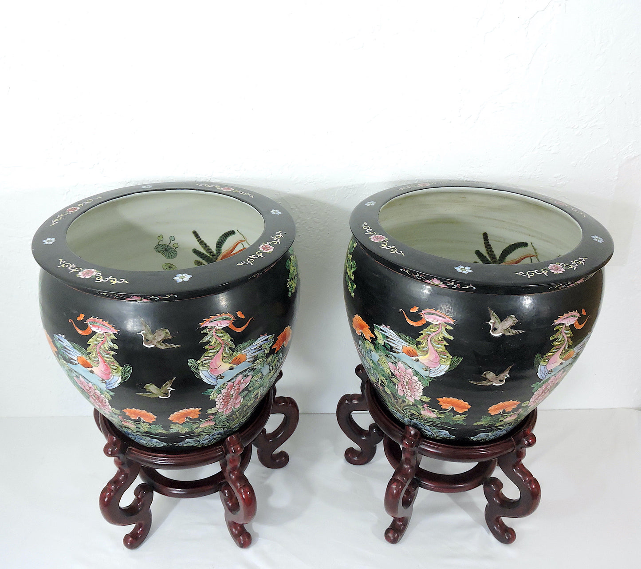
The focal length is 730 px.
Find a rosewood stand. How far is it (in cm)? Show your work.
Position in the image: (195, 459)
Opposite edges: (101, 499), (295, 427)
Size in pixels = sqrt((295 - 101)^2 + (499 - 427)^2) = 207 px
Physical size ≈ 35.1 cm
Distance from the camera = focal length * physical size / size in pixels = 730 * 35.1 / 207 = 123.8 cm
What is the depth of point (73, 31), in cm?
120.6
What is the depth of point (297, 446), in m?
1.498
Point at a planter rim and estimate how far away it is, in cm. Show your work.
Position in the image: (482, 272)
Opposite edges: (353, 234), (607, 261)
Size in pixels = sqrt((607 - 353)^2 + (261 - 234)^2) = 255 px
Physical size ≈ 37.2 cm
Distance from the camera = focal length * physical size / size in pixels = 730 * 37.2 / 255 = 106.5 cm
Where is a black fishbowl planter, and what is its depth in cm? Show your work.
Position in the image: (470, 303)
Opposite edges: (382, 401), (563, 203)
Size in pixels = sqrt((563 - 382)^2 + (401 - 203)^2) = 268 px
Physical size ≈ 40.7 cm
Distance from the camera = focal length * physical size / size in pixels = 730 * 40.7 / 268 = 110.9 cm
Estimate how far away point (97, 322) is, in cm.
103.2
